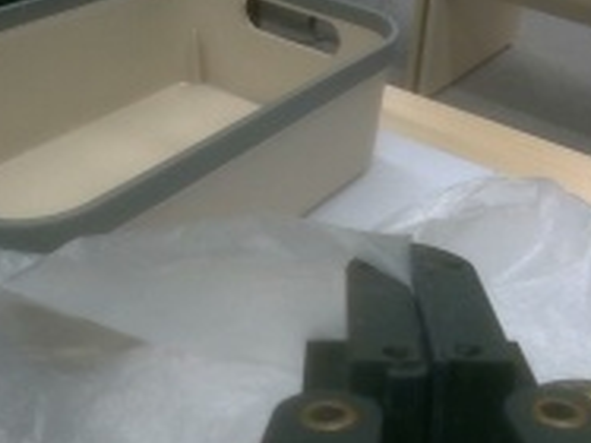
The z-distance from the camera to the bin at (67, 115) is 46.8 centimetres.
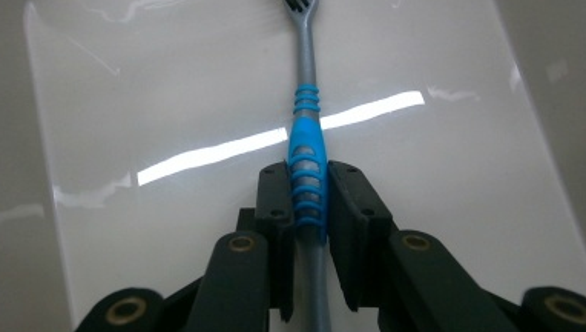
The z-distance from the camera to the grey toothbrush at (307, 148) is 9.2 centimetres.
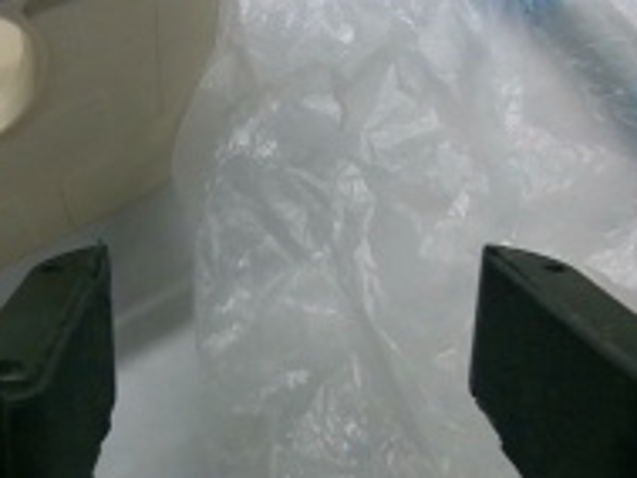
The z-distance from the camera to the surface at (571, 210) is 17.7 centimetres.
